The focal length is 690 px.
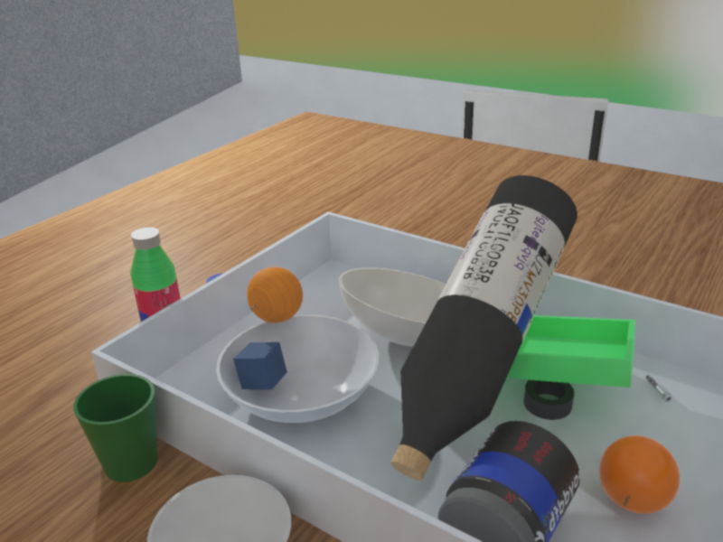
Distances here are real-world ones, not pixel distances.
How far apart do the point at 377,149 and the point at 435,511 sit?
0.953 m

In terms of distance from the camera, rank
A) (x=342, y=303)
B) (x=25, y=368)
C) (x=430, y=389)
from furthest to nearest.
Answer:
(x=342, y=303) > (x=25, y=368) > (x=430, y=389)

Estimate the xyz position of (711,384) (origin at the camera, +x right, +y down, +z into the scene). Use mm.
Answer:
(375, 121, 744)

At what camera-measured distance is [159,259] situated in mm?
779

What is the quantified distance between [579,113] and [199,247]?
1368 millimetres

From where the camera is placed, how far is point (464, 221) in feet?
3.684

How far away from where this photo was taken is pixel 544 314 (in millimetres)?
847

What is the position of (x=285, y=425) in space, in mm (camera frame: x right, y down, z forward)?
(-78, 158, 708)

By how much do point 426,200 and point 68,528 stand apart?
0.780 metres

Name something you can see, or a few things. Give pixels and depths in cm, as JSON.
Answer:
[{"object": "tray", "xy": [577, 343], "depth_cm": 74.5}, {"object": "block", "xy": [260, 366], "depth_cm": 71.2}, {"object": "bowl", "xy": [311, 368], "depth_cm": 78.3}]

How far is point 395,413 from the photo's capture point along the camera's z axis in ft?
2.360

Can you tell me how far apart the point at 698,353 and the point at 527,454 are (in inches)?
12.50

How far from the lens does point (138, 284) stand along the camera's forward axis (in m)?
0.781

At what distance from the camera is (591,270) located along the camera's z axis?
972 millimetres

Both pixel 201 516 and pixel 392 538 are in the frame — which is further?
pixel 201 516

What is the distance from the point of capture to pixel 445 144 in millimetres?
1456

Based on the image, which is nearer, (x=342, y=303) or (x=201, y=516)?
(x=201, y=516)

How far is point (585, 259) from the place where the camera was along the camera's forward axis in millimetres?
1000
